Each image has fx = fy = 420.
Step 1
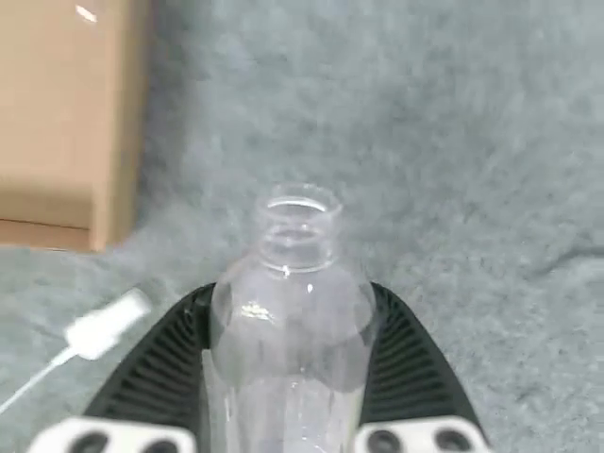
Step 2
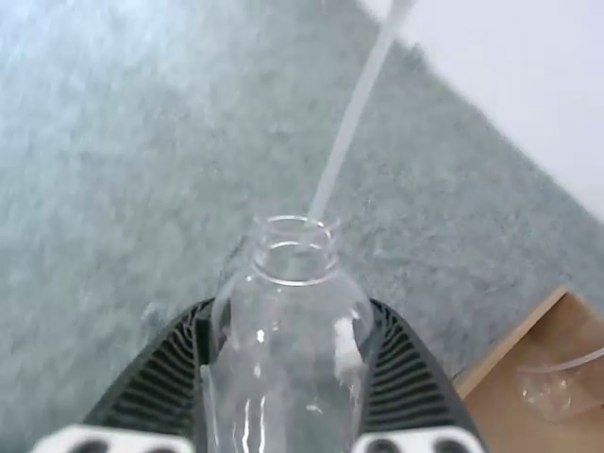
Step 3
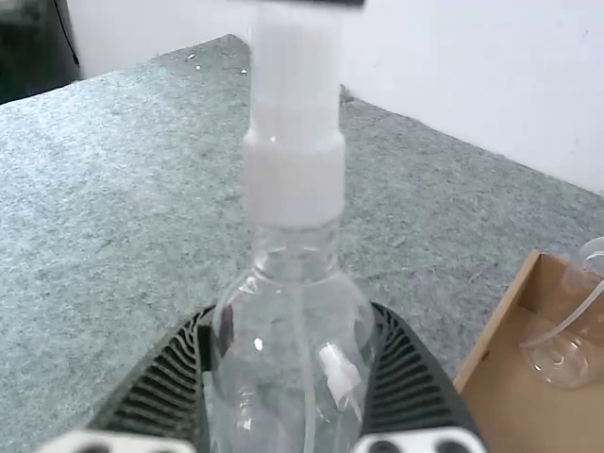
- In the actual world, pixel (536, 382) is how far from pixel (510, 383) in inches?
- 0.7 in
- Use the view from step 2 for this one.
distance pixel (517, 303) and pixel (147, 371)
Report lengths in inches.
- 11.2 in
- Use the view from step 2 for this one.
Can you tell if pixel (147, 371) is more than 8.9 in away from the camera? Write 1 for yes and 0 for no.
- 0
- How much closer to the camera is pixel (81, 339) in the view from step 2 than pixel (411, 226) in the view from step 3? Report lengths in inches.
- 7.0 in
